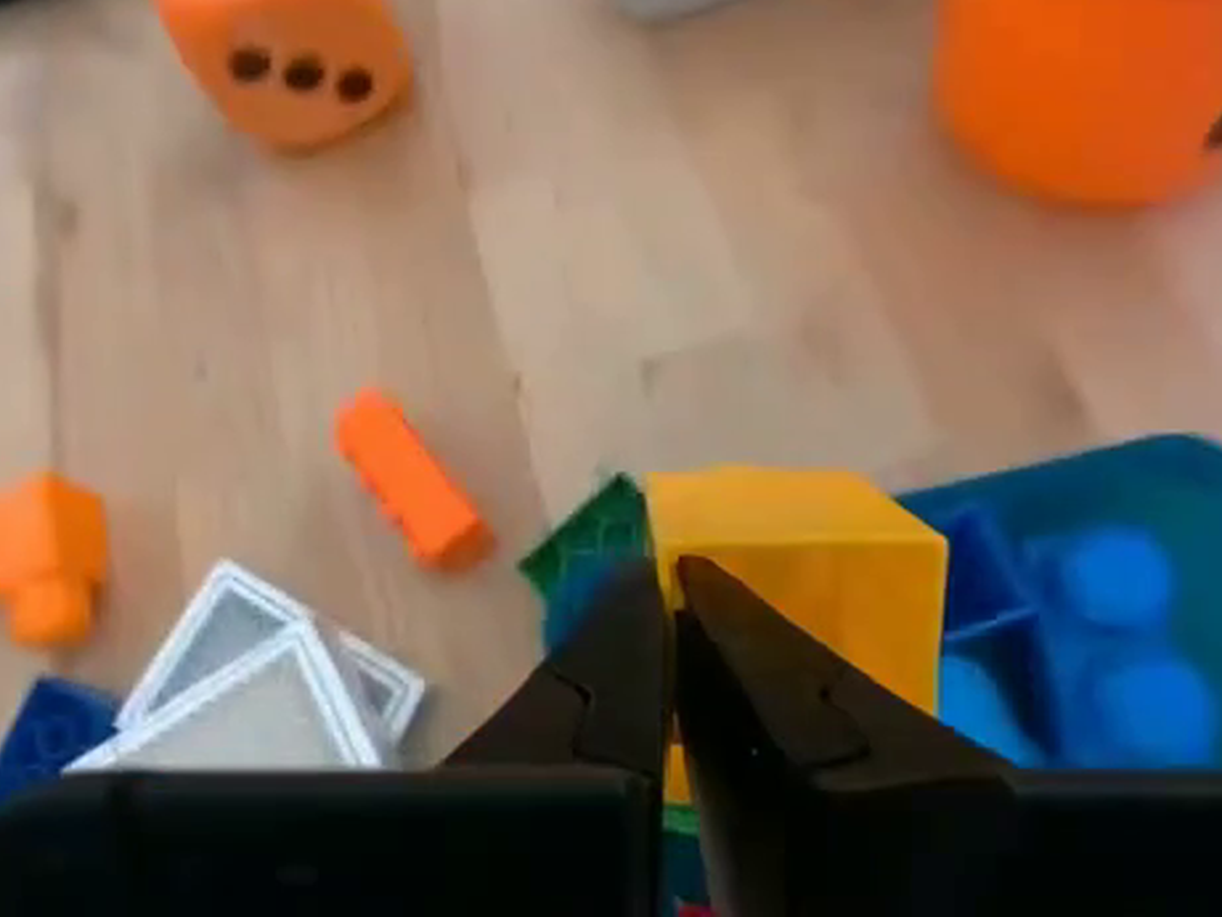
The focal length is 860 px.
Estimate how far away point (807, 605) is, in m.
0.103
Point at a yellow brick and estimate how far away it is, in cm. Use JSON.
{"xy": [804, 531], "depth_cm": 10.5}
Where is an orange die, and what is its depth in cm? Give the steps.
Location: (287, 38)
Edge pixels: (181, 55), (406, 55)
Size in the image = 406 - 181 = 225 px
Real size ≈ 8.6 cm
Distance from the camera = focal length × real size / size in the image = 860 × 8.6 / 225 = 32.9 cm
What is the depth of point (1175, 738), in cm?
20.2
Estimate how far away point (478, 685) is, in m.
0.288
